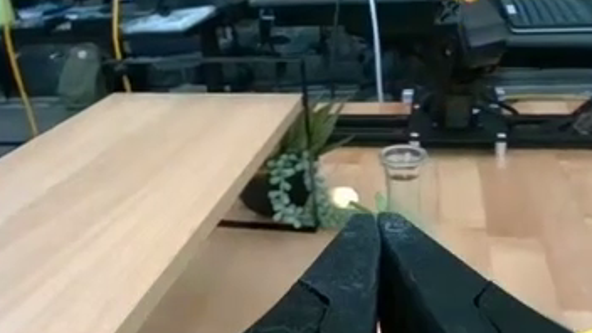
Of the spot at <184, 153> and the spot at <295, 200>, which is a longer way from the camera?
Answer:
The spot at <295, 200> is further.
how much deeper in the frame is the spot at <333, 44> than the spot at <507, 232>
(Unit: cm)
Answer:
56.5 cm farther.
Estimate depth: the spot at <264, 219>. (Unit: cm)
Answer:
Estimated at 57.4 cm.
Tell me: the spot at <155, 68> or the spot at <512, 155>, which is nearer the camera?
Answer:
It's the spot at <512, 155>.
